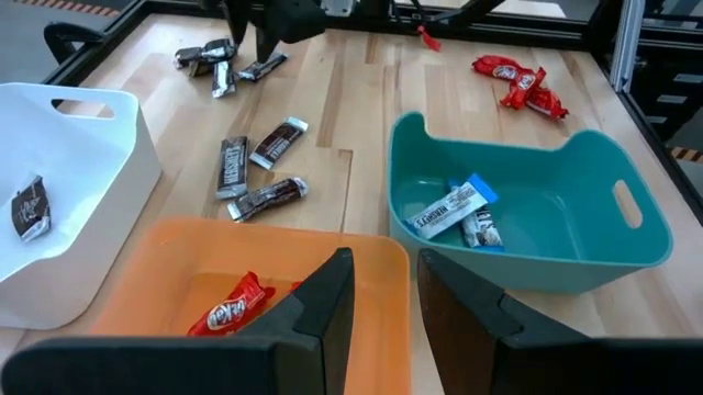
Starting from the middle of the photo, should the arm slide left or right to touch the red candy at (237, 311)?

Left.

Cutting the print down the middle and keeping only the right piece, would you still have most of the orange tray at (196, 254)?

No.

Pulling the teal tray at (575, 247) toward the side edge of the photo it's farthest from: right or left?

Left.

